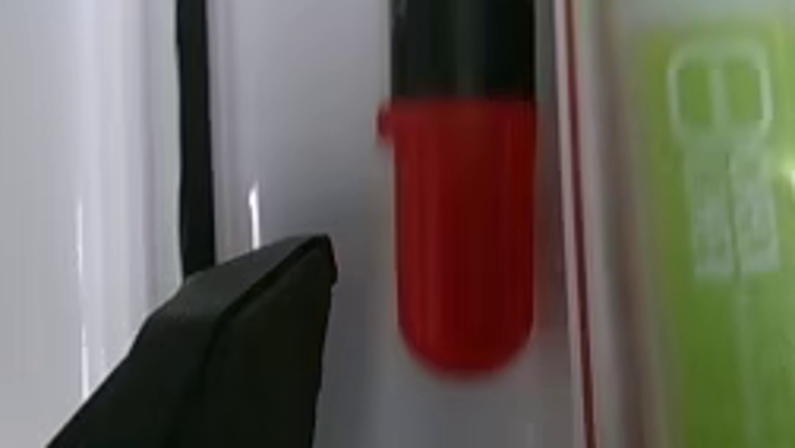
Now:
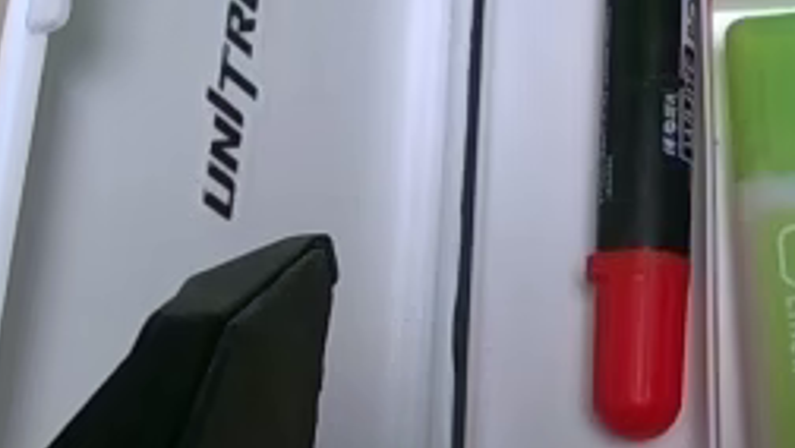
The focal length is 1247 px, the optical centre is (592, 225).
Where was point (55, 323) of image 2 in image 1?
out of view
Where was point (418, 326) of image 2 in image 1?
[134, 219]
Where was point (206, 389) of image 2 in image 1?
on the gripper
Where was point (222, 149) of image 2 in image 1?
out of view
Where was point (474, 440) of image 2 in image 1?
hidden
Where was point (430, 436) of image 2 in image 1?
hidden
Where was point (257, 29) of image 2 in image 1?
out of view
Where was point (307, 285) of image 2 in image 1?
on the gripper
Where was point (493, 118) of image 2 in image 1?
out of view
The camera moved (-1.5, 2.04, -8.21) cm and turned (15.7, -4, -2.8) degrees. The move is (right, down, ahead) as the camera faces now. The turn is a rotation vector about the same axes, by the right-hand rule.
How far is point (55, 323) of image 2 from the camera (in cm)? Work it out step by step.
Match in image 1: out of view, so can't triangulate
Depth ~ 16.9 cm
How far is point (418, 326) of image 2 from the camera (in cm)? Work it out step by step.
Match in image 1: (134, 219)
Lens distortion: small
With the camera's turn undone = (134, 219) rotated by (-15.7, 4, 2.8) degrees = (209, 544)
Parallax in y = 544 - 326 = 218 px
Pixels from centre = 544 - 225 = 319 px
Depth = (focal length * move down - pixels from centre * move ahead) / parallax = (1247 * 2.04 - 319 * (-8.21)) / 218 = (2543.88 - (-2618.99)) / 218 = 5162.87 / 218 = 23.7 cm
